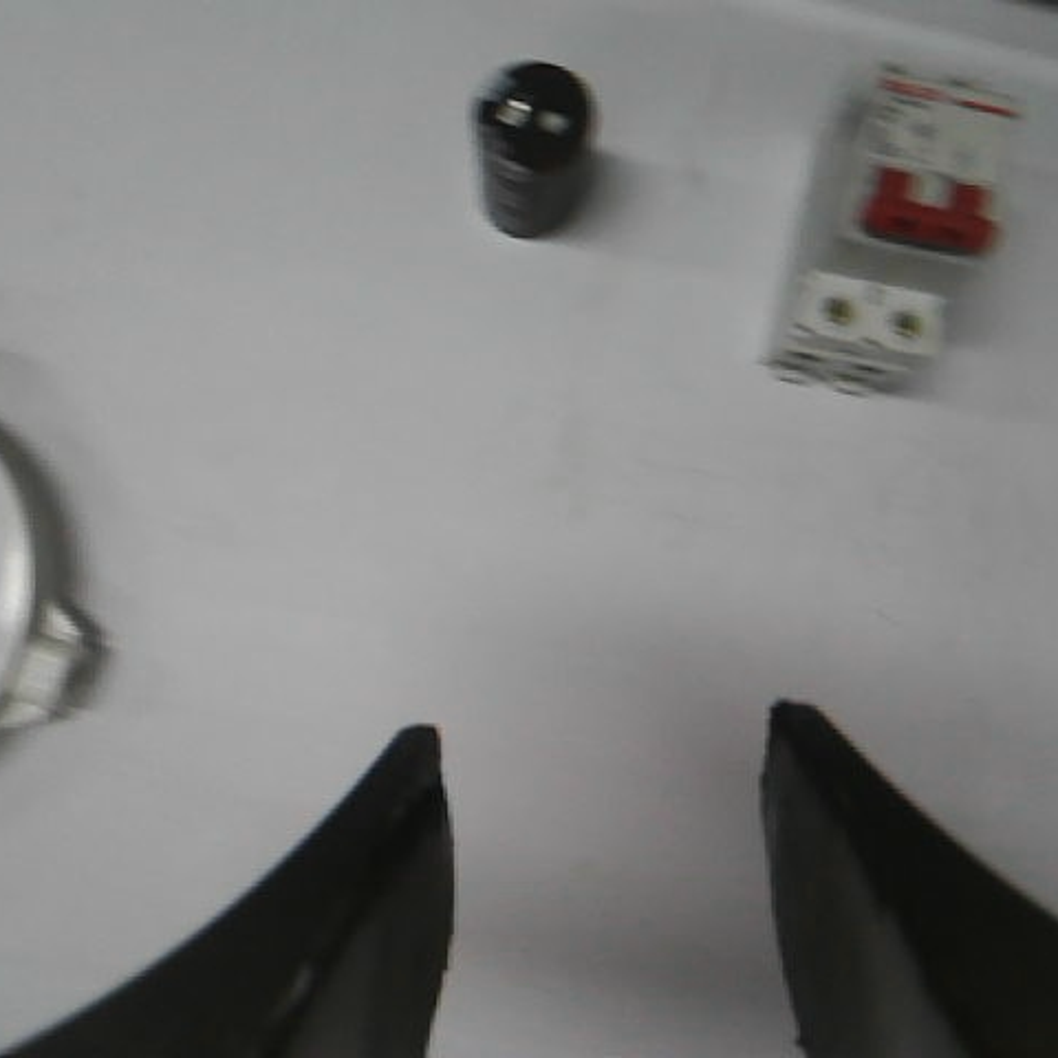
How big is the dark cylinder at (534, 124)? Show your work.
Actual span ≈ 4.6 cm
Opposite edges: (527, 62), (547, 231)
Apparent span = √((547 − 527)² + (231 − 62)²) = 170 px
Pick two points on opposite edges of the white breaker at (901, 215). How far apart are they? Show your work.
Actual span ≈ 8.3 cm
Opposite edges: (860, 390), (934, 79)
Apparent span = √((934 − 860)² + (390 − 79)²) = 320 px
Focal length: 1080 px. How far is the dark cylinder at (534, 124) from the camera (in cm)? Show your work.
Distance from the camera = focal length × actual span ÷ apparent span = 1080 × 4.6 ÷ 170 = 29.2 cm
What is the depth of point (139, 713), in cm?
29.1
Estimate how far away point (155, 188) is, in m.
0.311
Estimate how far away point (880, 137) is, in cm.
25.4
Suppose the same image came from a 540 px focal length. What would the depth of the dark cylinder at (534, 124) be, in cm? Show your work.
Distance from the camera = focal length × actual span ÷ apparent span = 540 × 4.6 ÷ 170 = 14.6 cm
